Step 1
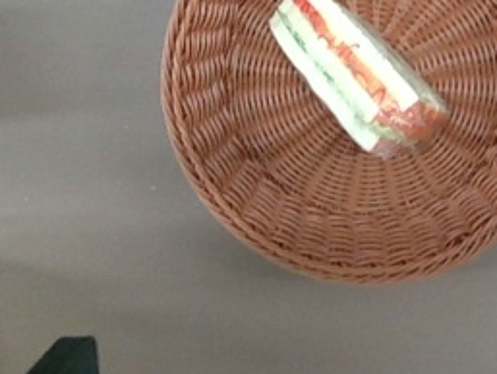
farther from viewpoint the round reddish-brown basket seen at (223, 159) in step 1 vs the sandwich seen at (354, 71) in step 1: round reddish-brown basket
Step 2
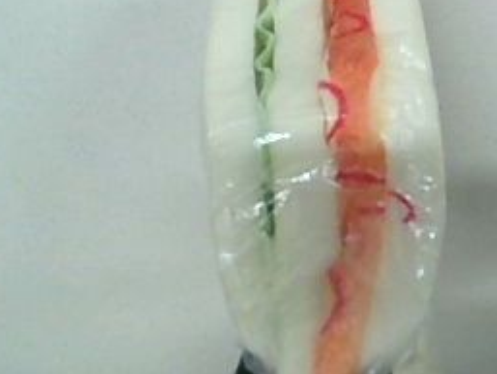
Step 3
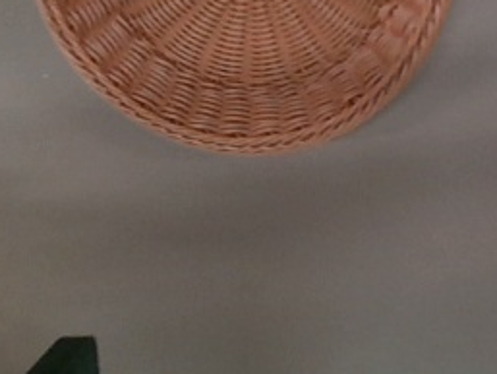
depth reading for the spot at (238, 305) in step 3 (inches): 26.3
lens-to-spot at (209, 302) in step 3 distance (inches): 26.5
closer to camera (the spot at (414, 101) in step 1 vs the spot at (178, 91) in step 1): spot at (414, 101) in step 1
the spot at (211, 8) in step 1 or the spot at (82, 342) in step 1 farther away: spot at (211, 8) in step 1
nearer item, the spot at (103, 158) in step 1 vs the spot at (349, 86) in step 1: spot at (349, 86) in step 1
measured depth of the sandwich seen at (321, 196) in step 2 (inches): 5.3
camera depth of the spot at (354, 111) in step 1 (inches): 18.2
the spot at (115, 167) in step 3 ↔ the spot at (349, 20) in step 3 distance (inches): 8.9
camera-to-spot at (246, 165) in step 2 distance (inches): 5.5
